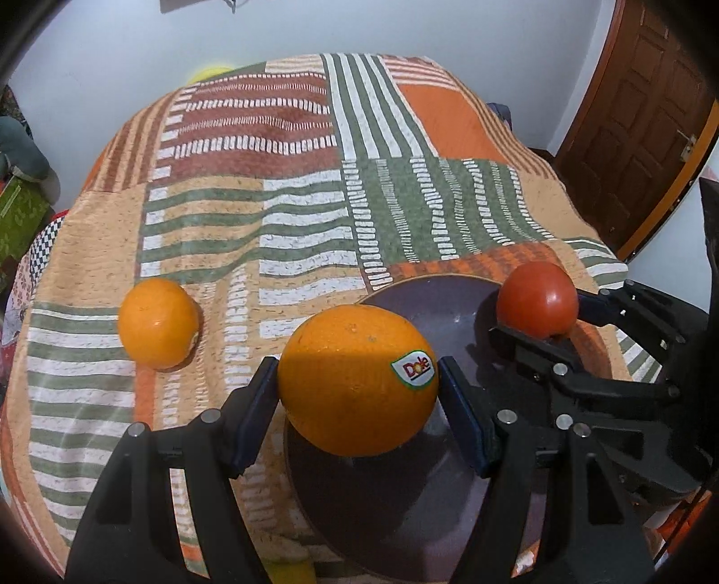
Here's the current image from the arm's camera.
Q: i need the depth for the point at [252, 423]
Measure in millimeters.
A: 73
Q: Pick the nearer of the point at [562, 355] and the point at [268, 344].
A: point at [562, 355]
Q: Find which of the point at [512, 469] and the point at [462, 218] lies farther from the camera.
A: point at [462, 218]
